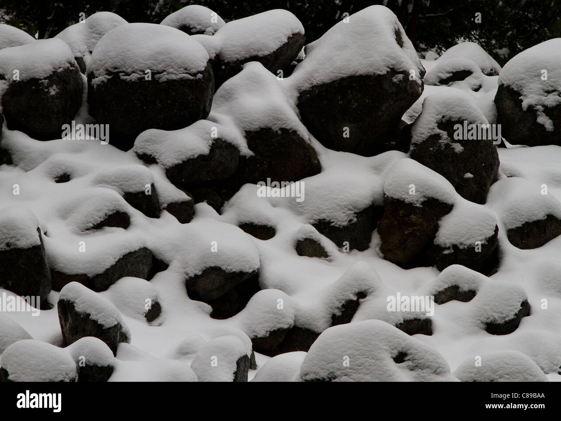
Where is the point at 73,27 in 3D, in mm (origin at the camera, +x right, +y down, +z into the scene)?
(-3300, -2918, 10657)

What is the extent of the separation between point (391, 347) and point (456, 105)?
5.53m

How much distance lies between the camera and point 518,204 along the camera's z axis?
29.7 feet

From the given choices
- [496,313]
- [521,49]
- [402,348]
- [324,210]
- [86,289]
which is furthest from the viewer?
[521,49]

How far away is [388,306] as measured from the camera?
718 centimetres

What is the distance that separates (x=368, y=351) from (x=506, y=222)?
4828mm

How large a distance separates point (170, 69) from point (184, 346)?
13.6 feet

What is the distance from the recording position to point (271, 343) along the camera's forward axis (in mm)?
7148

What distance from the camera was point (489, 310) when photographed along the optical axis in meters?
7.40

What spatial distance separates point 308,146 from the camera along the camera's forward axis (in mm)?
9570

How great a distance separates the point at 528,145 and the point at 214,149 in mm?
5455

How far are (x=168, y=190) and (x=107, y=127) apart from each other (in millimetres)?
1504

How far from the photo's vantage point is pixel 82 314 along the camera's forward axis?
19.3 feet

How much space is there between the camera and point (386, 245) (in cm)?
880

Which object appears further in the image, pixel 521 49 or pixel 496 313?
pixel 521 49

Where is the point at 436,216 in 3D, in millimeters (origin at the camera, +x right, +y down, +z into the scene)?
(2014, 83, 8656)

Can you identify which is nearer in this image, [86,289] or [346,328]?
[346,328]

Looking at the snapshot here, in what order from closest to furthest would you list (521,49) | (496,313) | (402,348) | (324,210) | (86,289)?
(402,348) < (86,289) < (496,313) < (324,210) < (521,49)

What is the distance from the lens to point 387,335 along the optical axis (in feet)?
16.4

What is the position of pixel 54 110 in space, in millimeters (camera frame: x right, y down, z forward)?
(-3057, -1353, 9048)

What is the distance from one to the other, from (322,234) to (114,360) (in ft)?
13.4

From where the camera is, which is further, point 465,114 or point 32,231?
point 465,114
